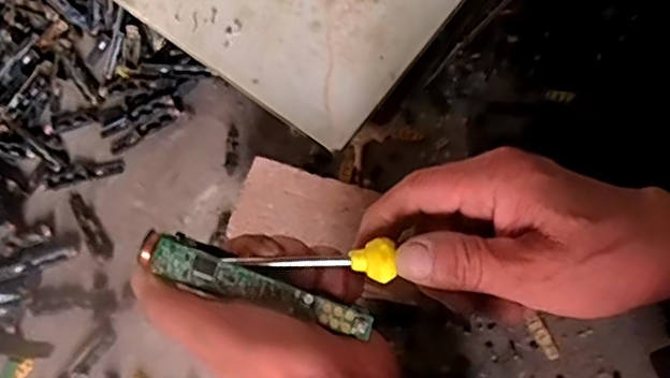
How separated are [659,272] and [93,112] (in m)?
0.755

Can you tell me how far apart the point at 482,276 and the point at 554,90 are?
599mm

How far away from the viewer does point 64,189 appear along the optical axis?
2.731 ft

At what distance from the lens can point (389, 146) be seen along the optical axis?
0.832m

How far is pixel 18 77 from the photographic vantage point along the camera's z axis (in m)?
0.870

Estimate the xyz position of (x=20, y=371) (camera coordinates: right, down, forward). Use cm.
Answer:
(-36.7, 21.3, 77.5)

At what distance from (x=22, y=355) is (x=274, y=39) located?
1.914 ft

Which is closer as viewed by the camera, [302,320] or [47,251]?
[302,320]

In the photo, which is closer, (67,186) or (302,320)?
(302,320)

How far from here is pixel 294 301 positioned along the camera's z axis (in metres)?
0.282

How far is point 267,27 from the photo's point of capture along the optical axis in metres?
0.395

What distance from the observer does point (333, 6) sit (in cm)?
39.8

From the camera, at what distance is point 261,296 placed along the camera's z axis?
0.284m

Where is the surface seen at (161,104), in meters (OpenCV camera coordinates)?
(-0.223, -0.108, 0.851)

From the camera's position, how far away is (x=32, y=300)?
2.591 feet

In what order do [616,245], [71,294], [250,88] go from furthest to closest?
1. [71,294]
2. [250,88]
3. [616,245]

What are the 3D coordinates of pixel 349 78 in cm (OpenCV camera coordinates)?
(0.8, -6.3, 38.2)

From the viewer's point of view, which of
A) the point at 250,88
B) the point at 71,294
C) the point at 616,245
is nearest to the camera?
the point at 616,245

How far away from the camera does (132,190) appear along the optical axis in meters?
0.836

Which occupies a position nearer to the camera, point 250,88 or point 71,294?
point 250,88

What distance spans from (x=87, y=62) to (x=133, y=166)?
0.160m

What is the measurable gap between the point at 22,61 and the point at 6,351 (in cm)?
37.2

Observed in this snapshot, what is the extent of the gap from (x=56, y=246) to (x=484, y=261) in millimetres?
679
